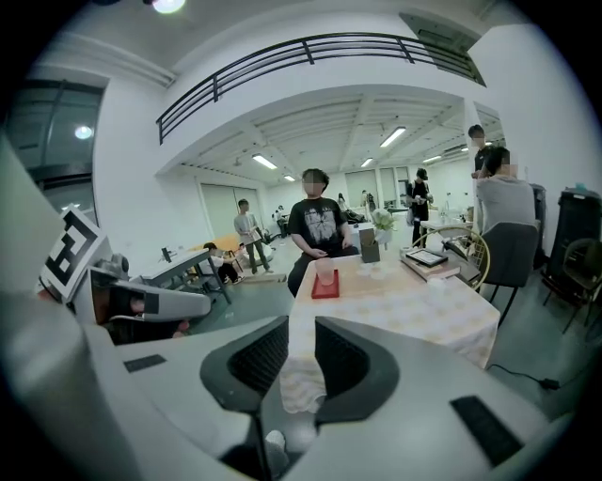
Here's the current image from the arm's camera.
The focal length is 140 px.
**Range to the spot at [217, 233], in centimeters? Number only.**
329.9

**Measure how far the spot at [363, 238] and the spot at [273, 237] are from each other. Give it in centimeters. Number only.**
449.9

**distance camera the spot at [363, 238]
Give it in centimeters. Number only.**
69.1

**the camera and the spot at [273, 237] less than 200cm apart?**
No.

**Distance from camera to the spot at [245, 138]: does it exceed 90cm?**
Yes.

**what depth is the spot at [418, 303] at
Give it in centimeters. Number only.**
32.5

